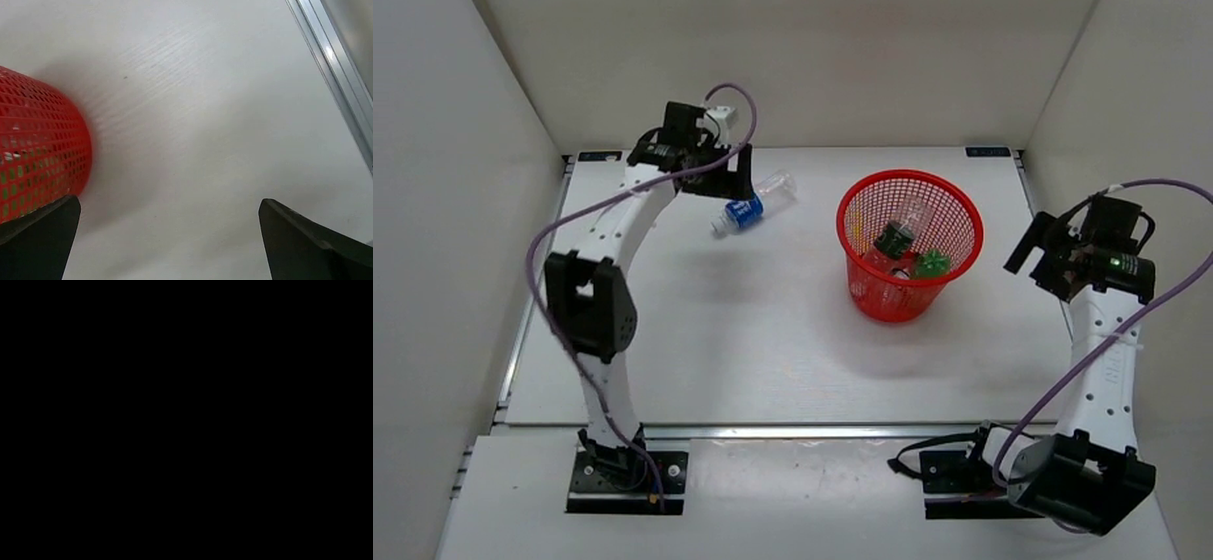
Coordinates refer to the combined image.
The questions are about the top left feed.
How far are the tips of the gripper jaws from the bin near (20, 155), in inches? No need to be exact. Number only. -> 5
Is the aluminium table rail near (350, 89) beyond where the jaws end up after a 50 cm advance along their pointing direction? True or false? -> false
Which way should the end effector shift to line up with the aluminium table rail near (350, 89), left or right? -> right
